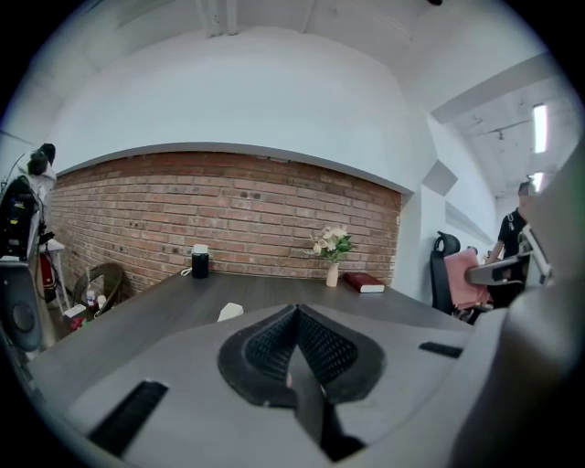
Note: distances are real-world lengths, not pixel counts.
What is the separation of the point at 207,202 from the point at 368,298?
0.97m

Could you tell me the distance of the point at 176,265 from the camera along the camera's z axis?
65.2 cm

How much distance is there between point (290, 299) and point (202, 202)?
0.69 metres

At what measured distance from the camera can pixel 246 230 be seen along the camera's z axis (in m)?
0.73

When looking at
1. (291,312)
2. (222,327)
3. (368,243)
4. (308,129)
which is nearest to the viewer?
(222,327)

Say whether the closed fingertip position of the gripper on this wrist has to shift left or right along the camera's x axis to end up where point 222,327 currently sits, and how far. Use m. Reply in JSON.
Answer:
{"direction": "left", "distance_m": 0.052}

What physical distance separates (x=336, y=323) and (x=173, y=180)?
1.01 meters

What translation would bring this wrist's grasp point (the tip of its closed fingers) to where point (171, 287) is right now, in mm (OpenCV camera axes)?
(-502, 156, 308)

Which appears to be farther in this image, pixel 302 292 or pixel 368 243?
pixel 368 243

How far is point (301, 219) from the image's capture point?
787 millimetres

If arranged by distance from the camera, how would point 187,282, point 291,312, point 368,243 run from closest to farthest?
point 291,312 < point 187,282 < point 368,243

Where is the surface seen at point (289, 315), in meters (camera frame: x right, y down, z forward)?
(-0.005, 0.059, 0.092)

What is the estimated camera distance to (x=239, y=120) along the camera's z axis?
557 mm

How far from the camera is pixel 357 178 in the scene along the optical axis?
2.792ft

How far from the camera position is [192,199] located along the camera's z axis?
0.66 m

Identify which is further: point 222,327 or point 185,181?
point 185,181

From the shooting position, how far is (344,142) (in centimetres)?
67.2

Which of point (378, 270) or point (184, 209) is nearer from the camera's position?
point (184, 209)

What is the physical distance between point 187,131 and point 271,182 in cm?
55.0

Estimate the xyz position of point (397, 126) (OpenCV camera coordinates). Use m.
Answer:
(0.791, -0.847, 0.754)

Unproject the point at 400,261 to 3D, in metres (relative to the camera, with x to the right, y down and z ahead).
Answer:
(0.810, 0.206, 0.897)

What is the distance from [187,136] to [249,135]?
13.06 inches

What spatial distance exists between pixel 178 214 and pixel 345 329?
926 millimetres

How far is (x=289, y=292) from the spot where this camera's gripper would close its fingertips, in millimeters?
526

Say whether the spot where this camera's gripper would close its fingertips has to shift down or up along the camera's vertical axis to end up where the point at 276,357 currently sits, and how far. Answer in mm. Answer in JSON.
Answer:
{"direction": "down", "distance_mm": 31}

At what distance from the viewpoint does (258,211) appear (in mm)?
738

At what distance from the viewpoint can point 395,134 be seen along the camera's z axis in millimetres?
750
